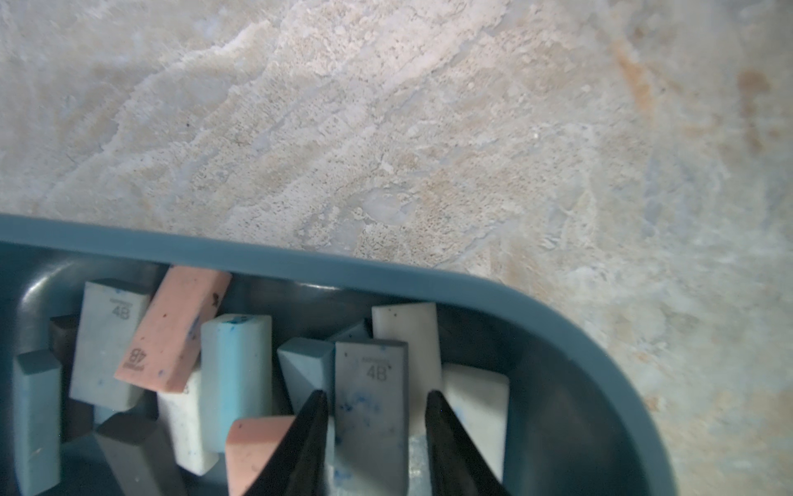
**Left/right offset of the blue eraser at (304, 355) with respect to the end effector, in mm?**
Just about 27 millimetres left.

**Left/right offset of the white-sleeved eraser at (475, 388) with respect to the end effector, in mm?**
Just about 36 millimetres right.

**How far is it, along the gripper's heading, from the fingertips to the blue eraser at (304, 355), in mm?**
Something like 10 millimetres.

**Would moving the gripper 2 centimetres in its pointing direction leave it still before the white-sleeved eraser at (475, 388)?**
No.

